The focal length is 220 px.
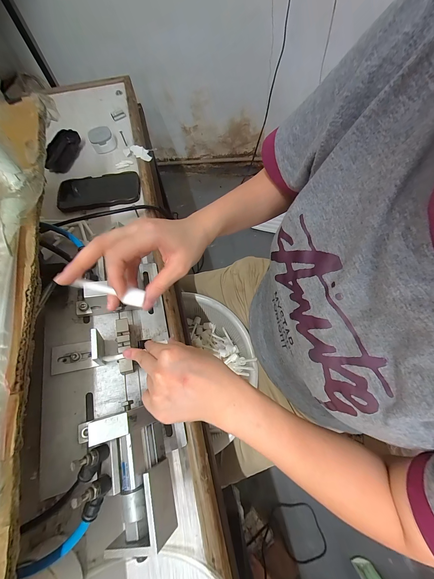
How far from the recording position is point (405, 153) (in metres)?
0.146

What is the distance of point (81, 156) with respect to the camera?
1.664 ft

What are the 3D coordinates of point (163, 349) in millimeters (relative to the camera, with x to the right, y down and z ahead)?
(-54, 60, 222)

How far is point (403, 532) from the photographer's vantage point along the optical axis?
188 mm

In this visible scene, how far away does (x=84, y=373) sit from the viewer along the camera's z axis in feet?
0.941

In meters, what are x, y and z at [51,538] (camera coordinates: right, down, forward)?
(-0.201, 0.302, 0.266)

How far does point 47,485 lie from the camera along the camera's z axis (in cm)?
23.5

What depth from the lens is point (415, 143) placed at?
0.463 feet

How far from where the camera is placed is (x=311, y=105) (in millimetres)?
232

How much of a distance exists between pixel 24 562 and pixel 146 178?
23.48 inches

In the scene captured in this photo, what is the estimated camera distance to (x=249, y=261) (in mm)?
562

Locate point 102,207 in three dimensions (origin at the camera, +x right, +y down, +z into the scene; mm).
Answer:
(-242, -173, 460)

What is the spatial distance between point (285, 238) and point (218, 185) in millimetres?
1404

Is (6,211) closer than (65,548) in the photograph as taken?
No

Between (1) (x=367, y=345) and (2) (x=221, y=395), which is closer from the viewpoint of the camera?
(1) (x=367, y=345)

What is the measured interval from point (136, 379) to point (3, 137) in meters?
0.383

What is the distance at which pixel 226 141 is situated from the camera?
1.324 meters

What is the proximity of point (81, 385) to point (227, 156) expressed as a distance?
1514mm

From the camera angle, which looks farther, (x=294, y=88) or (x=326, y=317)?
(x=294, y=88)

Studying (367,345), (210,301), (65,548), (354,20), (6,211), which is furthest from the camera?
(354,20)

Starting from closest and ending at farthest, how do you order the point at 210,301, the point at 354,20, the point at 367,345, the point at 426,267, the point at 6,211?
the point at 426,267
the point at 367,345
the point at 6,211
the point at 210,301
the point at 354,20

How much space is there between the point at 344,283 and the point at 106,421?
0.261 meters

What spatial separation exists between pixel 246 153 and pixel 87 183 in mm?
1209
